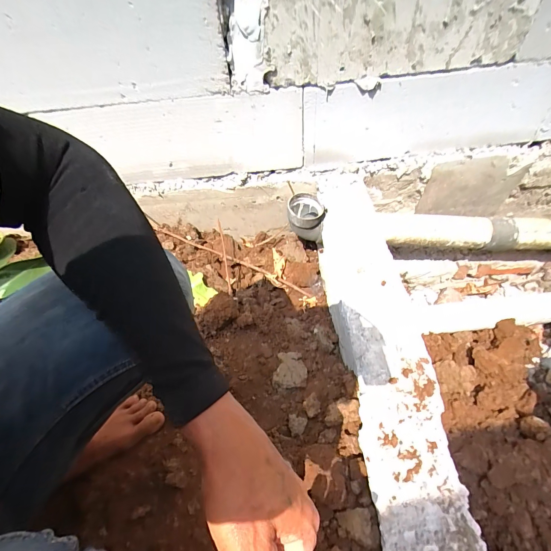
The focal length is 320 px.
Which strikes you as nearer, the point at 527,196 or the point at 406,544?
the point at 406,544

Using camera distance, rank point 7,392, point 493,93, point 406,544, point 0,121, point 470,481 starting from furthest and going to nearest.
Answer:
point 493,93, point 470,481, point 406,544, point 7,392, point 0,121

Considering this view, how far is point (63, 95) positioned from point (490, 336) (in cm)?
113.0

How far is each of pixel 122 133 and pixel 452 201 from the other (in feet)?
2.784

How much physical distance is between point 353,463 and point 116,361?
387 mm

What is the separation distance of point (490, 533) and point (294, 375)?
0.421 meters

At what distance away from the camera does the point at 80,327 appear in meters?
0.281

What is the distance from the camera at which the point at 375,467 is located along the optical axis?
1.466ft

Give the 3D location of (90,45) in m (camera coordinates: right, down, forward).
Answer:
(-0.317, -0.393, 0.540)

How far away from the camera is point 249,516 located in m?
0.192

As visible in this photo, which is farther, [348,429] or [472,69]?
[472,69]

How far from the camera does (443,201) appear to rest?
34.42 inches

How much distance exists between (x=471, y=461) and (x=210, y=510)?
607 mm

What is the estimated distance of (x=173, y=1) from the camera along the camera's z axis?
1.583 ft

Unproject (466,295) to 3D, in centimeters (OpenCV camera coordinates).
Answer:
(60.7, 6.5, 100.6)

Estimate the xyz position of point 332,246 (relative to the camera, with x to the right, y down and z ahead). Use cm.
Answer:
(15.8, -8.2, 87.8)

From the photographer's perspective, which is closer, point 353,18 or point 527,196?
point 353,18

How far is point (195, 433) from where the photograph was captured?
208mm

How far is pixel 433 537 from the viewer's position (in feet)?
1.322

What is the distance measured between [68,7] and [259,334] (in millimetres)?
653

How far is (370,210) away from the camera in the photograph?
2.767ft

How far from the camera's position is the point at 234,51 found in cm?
57.0

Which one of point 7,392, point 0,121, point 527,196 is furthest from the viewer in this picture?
point 527,196
